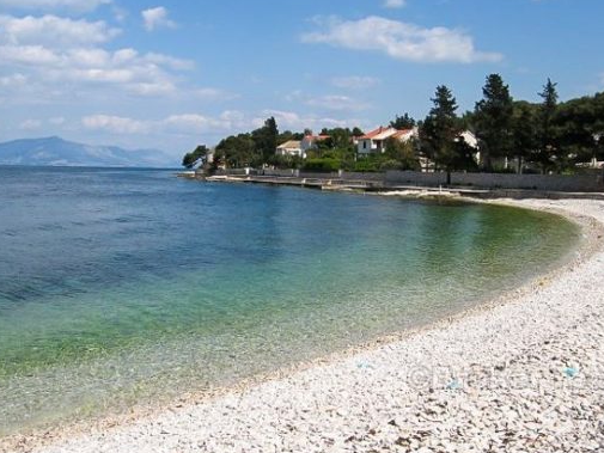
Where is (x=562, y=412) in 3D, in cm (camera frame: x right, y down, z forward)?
(372, 266, 811)

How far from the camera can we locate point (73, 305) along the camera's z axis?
59.4 ft

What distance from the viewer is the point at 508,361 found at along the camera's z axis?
423 inches

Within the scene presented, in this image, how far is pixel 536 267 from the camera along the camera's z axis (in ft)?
76.2

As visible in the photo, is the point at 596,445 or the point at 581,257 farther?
the point at 581,257

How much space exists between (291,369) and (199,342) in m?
3.08

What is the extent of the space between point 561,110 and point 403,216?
27.1 m

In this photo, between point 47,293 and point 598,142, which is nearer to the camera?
point 47,293

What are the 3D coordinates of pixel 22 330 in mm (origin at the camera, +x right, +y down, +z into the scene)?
(-7261, 2708, 15262)

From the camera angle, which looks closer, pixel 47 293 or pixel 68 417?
pixel 68 417

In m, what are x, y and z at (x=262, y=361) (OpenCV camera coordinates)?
(-0.86, 2.96, 12.67)

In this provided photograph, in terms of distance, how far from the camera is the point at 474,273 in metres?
22.5

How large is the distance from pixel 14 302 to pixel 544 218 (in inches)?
1491

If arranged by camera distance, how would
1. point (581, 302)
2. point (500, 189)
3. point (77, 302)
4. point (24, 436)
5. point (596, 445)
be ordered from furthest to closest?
point (500, 189)
point (77, 302)
point (581, 302)
point (24, 436)
point (596, 445)

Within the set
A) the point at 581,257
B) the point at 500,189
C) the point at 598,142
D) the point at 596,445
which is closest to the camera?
the point at 596,445

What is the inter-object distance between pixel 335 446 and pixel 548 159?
68.3 metres

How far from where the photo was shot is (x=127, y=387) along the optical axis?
11.3 m

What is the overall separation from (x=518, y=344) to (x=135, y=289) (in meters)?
13.1

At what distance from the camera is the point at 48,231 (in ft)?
125

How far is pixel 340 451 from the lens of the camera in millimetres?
7363

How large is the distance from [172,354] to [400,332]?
555 centimetres

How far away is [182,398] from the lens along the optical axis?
10.7 metres

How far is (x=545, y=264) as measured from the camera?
23.7m
